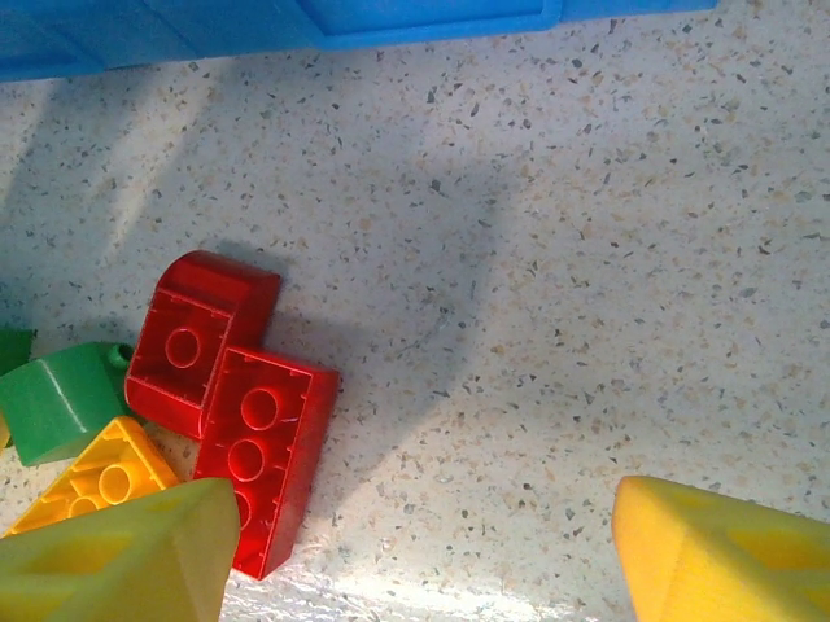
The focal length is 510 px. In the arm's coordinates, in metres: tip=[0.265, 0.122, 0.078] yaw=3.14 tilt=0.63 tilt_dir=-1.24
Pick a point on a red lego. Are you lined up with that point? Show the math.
Red lego: at (212, 305)
Spot straight below the gripper: (474, 454)
Error right in the image ≈ -0.079 m
Error up in the image ≈ 0.048 m
Image right, in the arm's axes = (cos(yaw), sin(yaw)) = (cos(3.14), sin(3.14)) = (-1.000, 0.002)
Image up, in the arm's axes = (-sin(yaw), cos(yaw)) = (-0.002, -1.000)
Move = error right × image right + error up × image up = -0.079 × (-1.000, 0.002) + 0.048 × (-0.002, -1.000) = (0.079, -0.048) m
Goal = tip + move = (0.265, 0.122) + (0.079, -0.048) = (0.344, 0.074) m
Distance to move = √(0.079² + (-0.048)²) = 0.092 m
Lined up (within 0.02 m)? 0.092 ≥ 0.02, so no
